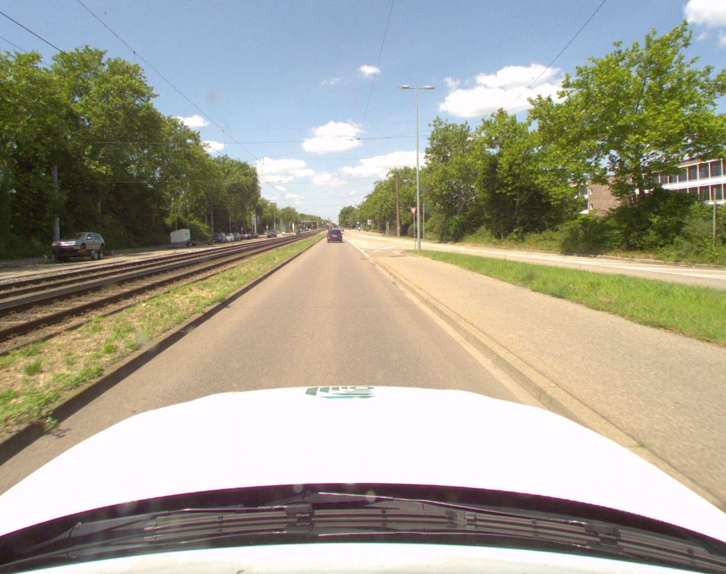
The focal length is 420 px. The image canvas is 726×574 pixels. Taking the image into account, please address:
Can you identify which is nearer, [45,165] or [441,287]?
[441,287]

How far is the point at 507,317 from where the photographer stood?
6410 millimetres

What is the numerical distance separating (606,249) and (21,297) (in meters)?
27.3

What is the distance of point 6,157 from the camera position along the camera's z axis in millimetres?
30904

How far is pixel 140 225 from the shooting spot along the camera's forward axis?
4599cm

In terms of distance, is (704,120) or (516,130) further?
(516,130)

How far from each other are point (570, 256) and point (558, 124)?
25.3 ft

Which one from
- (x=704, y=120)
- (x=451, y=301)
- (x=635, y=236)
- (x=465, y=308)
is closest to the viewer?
(x=465, y=308)

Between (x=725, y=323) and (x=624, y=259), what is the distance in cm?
2028

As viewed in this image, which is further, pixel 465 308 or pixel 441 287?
pixel 441 287

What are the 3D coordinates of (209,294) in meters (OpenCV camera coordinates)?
(-3.31, 0.15, 8.92)

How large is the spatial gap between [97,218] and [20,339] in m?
38.4

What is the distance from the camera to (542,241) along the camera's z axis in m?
31.9

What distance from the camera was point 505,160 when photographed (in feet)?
100

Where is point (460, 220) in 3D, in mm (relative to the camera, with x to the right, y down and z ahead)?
(10517, -7355, 46731)

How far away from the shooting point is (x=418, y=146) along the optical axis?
83.4 ft

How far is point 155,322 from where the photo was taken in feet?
19.9

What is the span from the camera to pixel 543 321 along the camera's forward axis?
20.2 ft

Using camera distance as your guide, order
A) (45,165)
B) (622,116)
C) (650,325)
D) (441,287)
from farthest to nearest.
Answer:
(45,165), (622,116), (441,287), (650,325)

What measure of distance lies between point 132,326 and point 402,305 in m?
4.78

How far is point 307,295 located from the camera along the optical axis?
9.65m

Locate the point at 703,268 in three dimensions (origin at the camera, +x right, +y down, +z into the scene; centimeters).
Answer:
(1399, -87, 1861)

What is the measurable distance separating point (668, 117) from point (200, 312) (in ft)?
77.0
